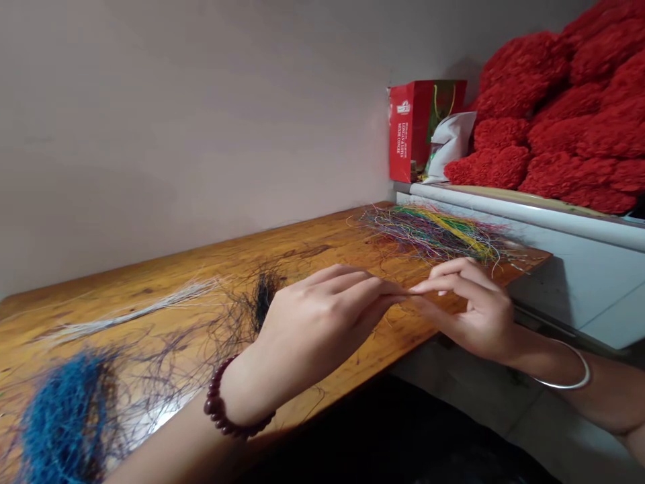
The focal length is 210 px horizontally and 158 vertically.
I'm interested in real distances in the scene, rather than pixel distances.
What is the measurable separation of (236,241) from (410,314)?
2.163 feet

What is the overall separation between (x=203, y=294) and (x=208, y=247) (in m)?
0.31

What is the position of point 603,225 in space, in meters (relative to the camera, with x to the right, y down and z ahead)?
(0.658, -0.052, 0.382)

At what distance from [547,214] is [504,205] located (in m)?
0.11

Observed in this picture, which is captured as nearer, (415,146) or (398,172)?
(415,146)

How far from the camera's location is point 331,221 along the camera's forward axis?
84.1 centimetres

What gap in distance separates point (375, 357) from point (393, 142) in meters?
0.93

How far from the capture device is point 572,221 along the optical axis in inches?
16.63

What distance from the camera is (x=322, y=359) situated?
0.14 meters

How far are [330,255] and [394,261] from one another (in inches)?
7.43

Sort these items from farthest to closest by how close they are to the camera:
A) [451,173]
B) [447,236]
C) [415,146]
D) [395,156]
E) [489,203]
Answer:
1. [395,156]
2. [415,146]
3. [451,173]
4. [489,203]
5. [447,236]

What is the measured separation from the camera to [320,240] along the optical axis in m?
0.72

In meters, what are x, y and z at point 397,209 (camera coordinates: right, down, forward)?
(0.258, -0.149, 0.695)

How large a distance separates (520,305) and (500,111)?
32.94 inches

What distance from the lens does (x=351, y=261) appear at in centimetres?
58.0

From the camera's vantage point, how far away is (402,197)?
3.095 feet

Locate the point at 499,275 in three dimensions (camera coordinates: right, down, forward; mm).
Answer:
(409, 103, 423)

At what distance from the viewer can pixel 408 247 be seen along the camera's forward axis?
23.06 inches

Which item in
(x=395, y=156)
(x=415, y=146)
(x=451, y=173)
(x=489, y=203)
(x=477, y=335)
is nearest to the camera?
(x=477, y=335)

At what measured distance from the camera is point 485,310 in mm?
146

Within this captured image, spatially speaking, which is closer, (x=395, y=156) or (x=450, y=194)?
(x=450, y=194)

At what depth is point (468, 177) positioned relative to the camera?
0.64 meters
